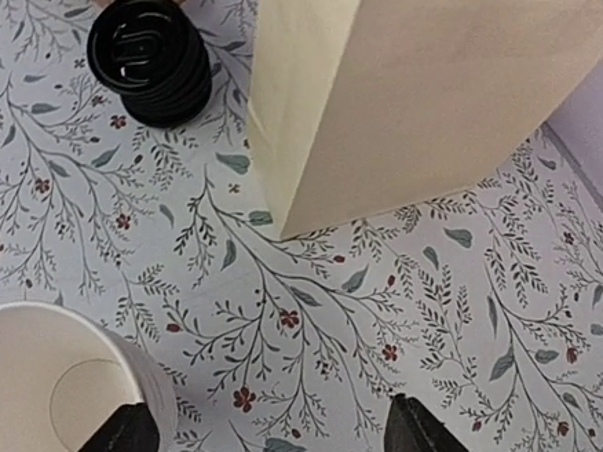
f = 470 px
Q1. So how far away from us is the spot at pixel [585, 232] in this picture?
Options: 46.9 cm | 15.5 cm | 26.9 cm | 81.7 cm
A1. 46.9 cm

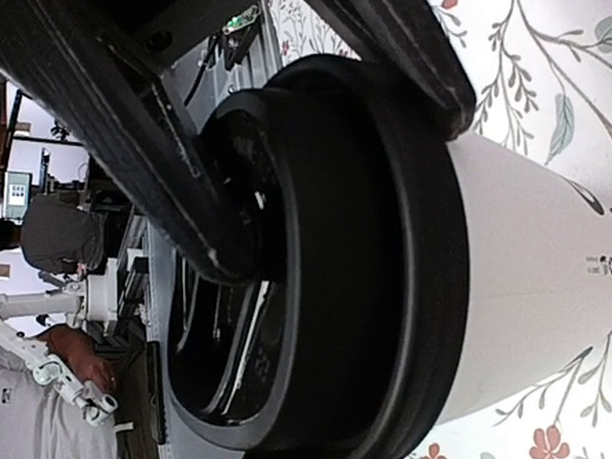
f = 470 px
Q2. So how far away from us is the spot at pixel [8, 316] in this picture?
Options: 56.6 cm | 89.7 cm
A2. 89.7 cm

